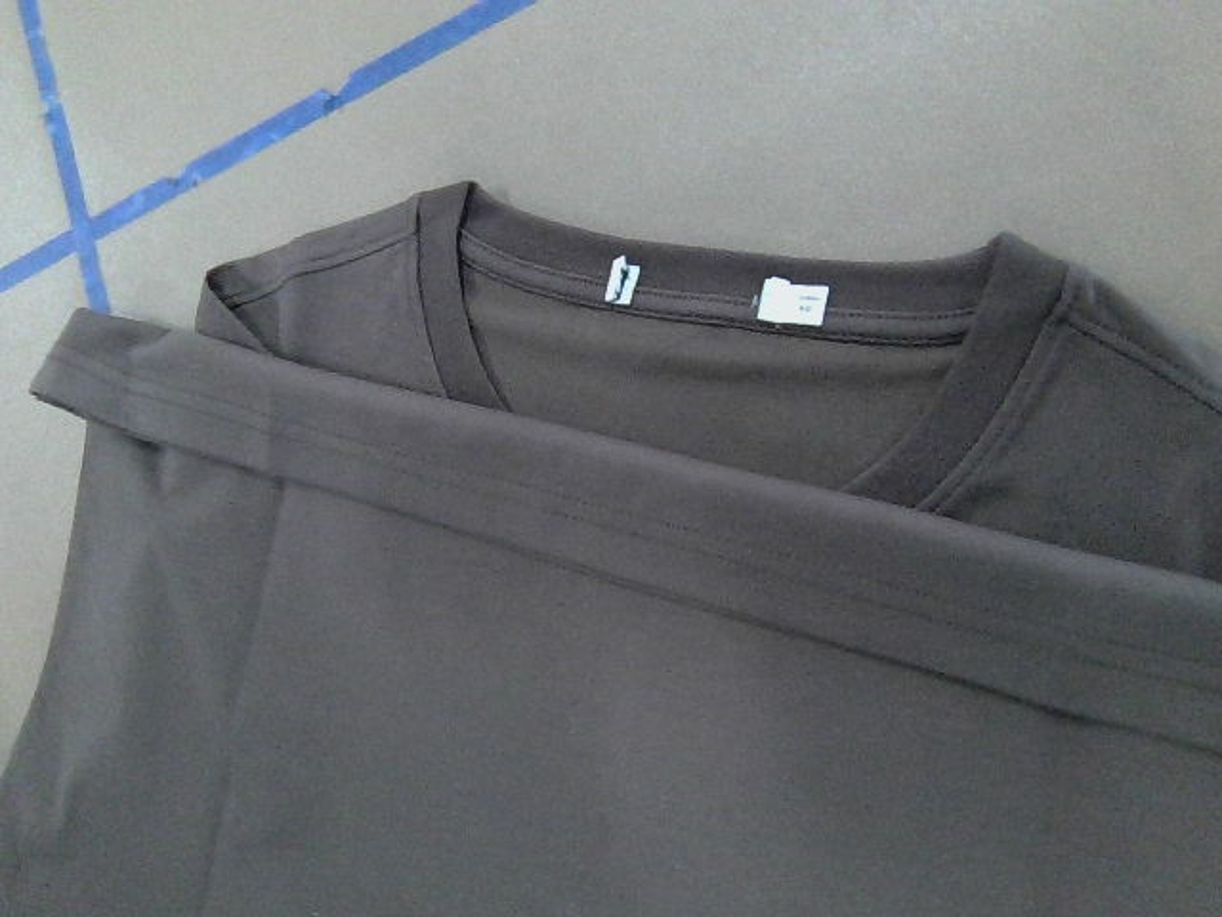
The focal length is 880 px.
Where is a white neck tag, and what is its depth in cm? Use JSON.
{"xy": [787, 304], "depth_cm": 26.4}
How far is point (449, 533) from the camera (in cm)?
30.1
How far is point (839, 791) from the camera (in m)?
0.257
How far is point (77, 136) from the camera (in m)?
0.361
